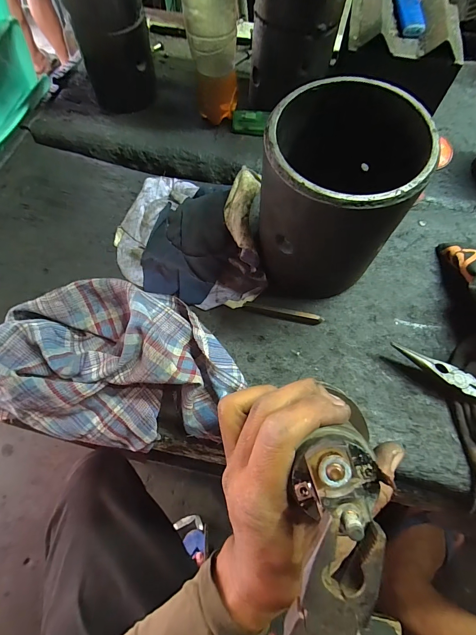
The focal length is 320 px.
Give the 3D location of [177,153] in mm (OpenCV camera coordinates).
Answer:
(-72, -197, 385)

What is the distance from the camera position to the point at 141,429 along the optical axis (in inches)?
9.84

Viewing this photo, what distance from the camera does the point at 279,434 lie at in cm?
16.2

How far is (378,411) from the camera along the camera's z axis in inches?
10.15

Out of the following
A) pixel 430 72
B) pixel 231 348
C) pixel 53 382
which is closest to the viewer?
pixel 53 382

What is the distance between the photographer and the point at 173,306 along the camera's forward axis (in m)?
0.297

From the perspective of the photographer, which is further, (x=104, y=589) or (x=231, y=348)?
(x=104, y=589)

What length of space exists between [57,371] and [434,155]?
29.7cm

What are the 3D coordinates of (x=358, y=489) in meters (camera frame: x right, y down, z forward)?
(0.056, 0.080, 0.145)

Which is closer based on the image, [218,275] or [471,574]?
[218,275]

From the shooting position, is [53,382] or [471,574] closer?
[53,382]

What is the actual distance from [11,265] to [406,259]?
39.4cm

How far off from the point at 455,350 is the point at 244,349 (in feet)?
0.612

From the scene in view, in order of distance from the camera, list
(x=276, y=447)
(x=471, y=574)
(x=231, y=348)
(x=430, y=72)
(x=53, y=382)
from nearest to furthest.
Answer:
(x=276, y=447) < (x=53, y=382) < (x=231, y=348) < (x=430, y=72) < (x=471, y=574)

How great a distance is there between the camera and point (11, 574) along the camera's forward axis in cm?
85.8

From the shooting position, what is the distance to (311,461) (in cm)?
15.2

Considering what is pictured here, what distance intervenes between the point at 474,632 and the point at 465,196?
51.4 centimetres

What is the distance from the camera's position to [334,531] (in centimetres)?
13.9

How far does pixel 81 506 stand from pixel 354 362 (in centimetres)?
41.6

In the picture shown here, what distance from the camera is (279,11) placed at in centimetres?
30.9

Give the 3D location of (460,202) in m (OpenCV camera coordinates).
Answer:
(0.245, -0.126, 0.353)

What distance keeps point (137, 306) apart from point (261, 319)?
11.3cm

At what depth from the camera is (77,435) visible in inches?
9.93
